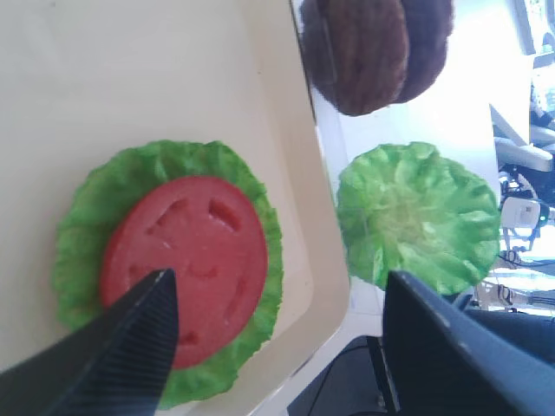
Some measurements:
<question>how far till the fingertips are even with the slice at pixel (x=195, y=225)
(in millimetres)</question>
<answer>64 mm</answer>
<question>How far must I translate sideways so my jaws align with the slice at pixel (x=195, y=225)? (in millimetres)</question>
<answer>Left by 36 mm</answer>
